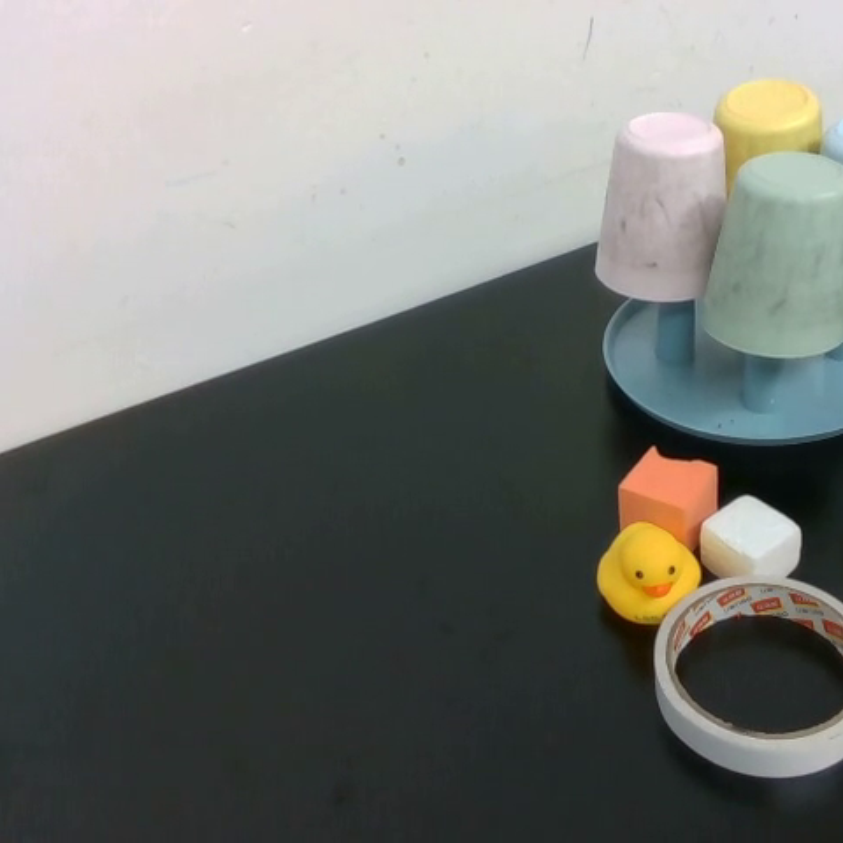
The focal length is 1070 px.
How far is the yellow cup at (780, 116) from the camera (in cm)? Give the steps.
Real size ≈ 6.1 cm
Opposite edges: (725, 143), (817, 100)
Size in pixels = √((817 − 725)² + (143 − 100)²) = 102 px
Distance from the camera = focal length × real size / size in pixels = 1070 × 6.1 / 102 = 64.0 cm
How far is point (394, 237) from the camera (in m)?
0.727
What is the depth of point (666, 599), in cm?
47.7
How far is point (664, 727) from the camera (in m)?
0.443
